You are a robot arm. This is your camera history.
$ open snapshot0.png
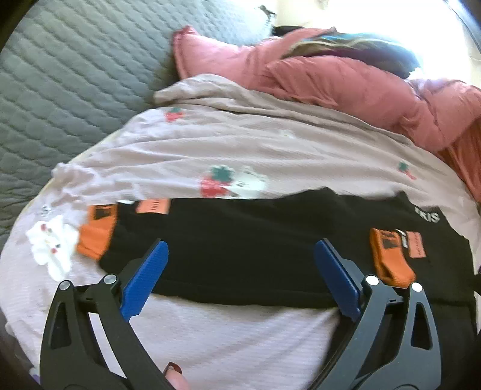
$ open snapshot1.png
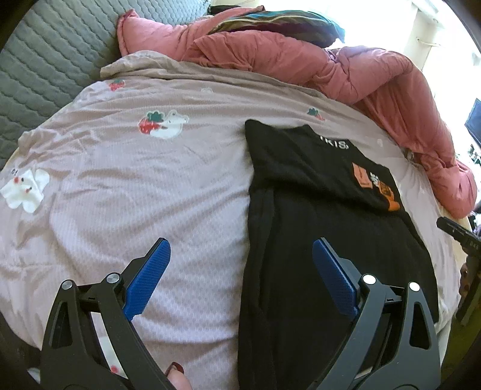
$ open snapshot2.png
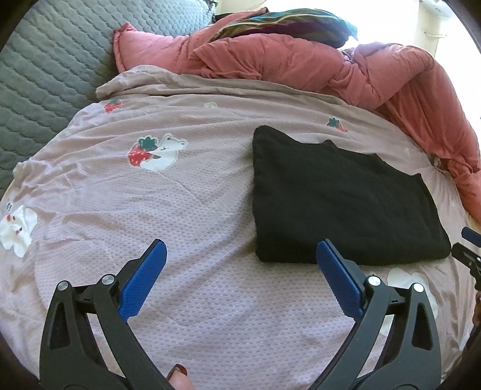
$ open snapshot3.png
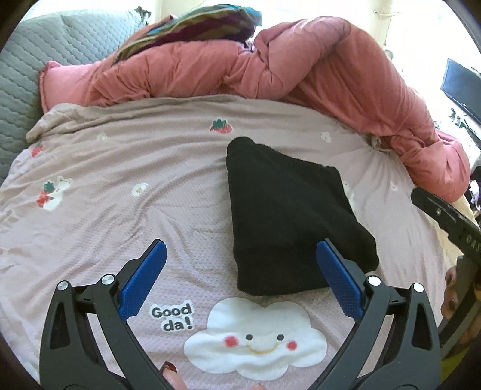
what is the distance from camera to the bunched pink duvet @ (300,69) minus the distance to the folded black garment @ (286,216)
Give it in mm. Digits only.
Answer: 220
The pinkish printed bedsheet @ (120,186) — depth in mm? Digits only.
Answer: 274
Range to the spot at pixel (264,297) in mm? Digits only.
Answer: 184
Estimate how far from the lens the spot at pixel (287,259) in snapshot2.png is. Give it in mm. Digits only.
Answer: 161
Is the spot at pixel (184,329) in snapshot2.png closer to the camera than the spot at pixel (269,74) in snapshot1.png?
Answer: Yes.
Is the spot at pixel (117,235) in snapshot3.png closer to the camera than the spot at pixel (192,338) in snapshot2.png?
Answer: No.
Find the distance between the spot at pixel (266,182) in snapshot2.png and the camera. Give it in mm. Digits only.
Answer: 220
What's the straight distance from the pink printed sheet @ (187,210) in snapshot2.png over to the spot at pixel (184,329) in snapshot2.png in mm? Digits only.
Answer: 128
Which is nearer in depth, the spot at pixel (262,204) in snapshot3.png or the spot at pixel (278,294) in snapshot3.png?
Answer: spot at pixel (278,294) in snapshot3.png
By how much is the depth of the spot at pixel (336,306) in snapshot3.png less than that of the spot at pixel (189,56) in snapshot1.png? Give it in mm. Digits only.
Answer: 284
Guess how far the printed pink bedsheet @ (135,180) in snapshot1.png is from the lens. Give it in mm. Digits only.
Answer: 214
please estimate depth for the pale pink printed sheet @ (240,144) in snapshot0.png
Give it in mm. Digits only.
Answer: 319
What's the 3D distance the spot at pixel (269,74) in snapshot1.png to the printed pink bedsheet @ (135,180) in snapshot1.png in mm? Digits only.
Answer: 516
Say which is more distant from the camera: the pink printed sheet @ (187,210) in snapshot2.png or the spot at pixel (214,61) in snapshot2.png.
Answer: spot at pixel (214,61) in snapshot2.png
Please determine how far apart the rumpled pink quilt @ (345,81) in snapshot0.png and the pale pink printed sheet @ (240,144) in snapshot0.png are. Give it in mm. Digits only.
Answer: 330
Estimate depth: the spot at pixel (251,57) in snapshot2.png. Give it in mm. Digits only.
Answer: 398
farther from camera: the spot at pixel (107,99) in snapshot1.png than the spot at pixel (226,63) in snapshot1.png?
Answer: No.
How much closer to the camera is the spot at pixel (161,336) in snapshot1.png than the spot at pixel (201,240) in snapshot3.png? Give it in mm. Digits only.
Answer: 128
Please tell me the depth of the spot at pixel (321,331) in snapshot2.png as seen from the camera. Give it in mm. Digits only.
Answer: 118
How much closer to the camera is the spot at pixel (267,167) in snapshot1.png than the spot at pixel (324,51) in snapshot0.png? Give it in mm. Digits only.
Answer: 125
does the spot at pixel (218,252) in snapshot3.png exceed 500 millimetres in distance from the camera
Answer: No.
